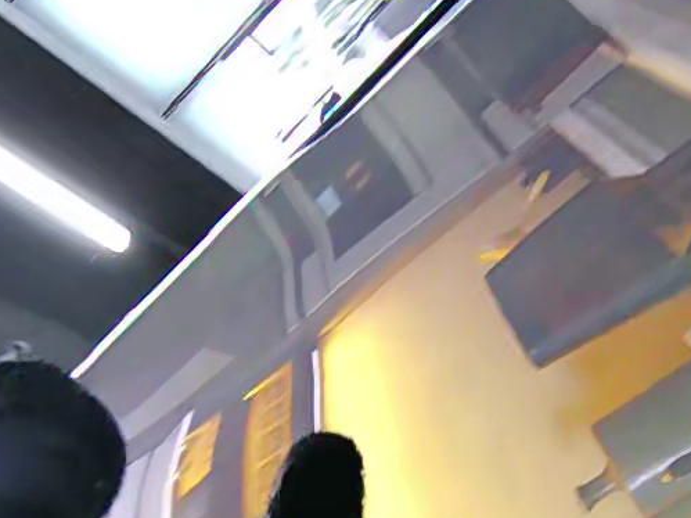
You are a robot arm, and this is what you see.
distance from the surface at [370, 402] to the surface at [670, 230] is roughly 28.4 centimetres
As for the surface at [370, 402] and the surface at [612, 511], the farther away is the surface at [370, 402].
The distance between the camera and the surface at [670, 230] comes out to 52.5 centimetres.
The distance from the camera to the surface at [428, 416] is 58.3 centimetres.
Measured from the camera, the surface at [337, 395] is 68.5 centimetres away.
